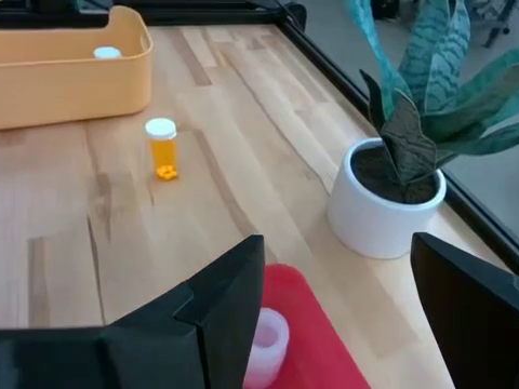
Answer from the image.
### How far are the tips of the gripper jaws from the white ribbed cap near (161,131)? In inches, please.
10.5 in

